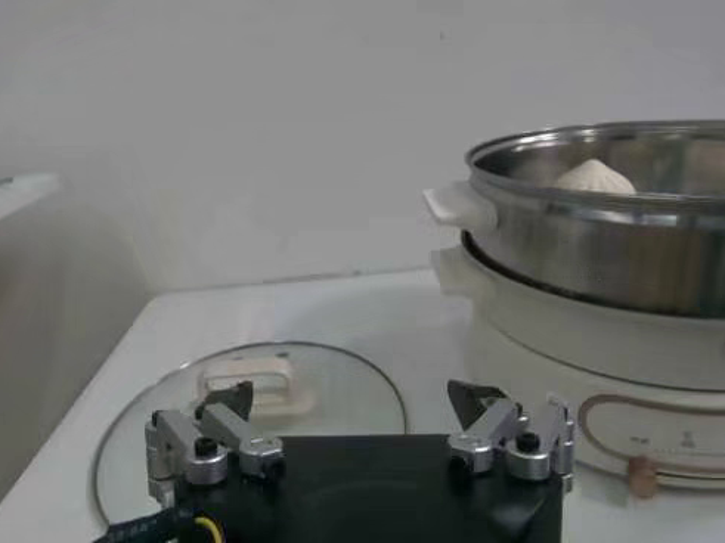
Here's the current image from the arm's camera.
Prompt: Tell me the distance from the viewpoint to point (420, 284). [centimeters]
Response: 72.1 cm.

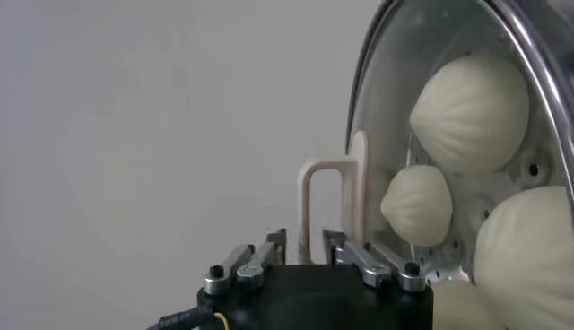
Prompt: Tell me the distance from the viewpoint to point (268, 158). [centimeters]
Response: 51.4 cm.

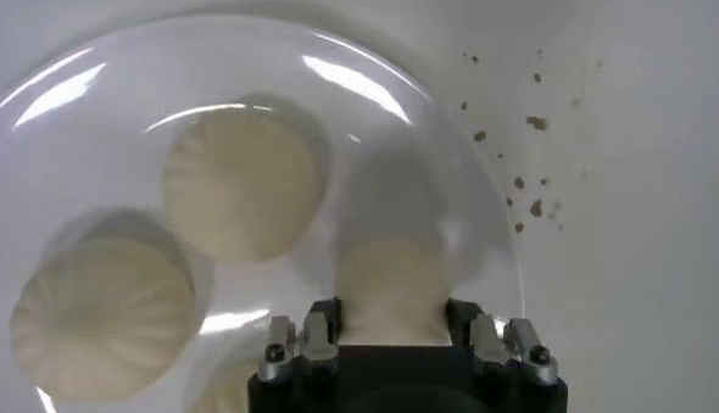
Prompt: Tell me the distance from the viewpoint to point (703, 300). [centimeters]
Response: 25.9 cm.

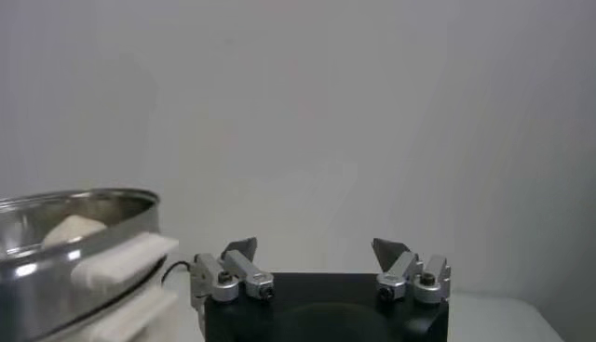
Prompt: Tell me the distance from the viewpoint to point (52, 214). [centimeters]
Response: 42.5 cm.

